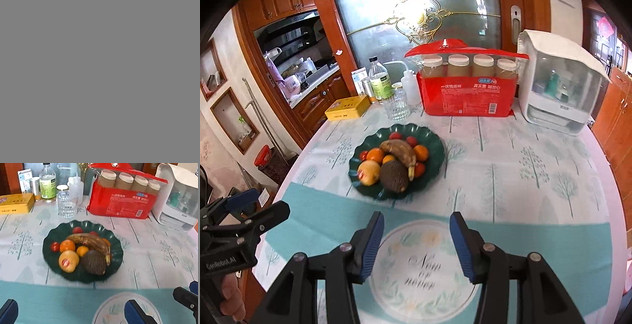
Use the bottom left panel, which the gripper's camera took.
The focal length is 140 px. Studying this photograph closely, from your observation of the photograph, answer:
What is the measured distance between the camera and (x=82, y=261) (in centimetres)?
34.8

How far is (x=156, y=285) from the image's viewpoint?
0.395 metres

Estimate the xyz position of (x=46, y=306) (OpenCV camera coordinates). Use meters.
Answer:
(-0.123, 0.151, 0.285)

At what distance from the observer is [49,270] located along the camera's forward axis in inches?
14.00

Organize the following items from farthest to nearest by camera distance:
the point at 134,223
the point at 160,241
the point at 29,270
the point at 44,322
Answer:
the point at 134,223 → the point at 160,241 → the point at 29,270 → the point at 44,322

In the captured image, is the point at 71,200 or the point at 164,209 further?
the point at 164,209

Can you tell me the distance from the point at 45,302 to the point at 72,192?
45.5 centimetres

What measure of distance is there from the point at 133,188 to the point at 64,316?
48.3 centimetres

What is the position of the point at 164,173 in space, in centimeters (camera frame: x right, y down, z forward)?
(31.9, -33.1, 53.2)

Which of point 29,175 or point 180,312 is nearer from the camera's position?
point 180,312

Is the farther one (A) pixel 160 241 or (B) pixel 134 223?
(B) pixel 134 223

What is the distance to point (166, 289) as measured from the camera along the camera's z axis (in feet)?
1.281

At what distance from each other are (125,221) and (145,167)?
33.8 centimetres

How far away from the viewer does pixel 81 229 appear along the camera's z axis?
1.459 ft

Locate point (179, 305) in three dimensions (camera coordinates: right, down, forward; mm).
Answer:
(278, 184, 360)

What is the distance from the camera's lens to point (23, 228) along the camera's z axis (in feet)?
1.469

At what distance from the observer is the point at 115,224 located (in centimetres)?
55.5

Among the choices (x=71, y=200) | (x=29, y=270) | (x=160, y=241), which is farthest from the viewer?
(x=160, y=241)

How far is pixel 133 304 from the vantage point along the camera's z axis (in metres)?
0.102

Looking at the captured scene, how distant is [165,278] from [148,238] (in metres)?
0.179

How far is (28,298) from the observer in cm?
28.8

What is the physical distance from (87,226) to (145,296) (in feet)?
0.970

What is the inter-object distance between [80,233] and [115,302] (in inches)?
9.37
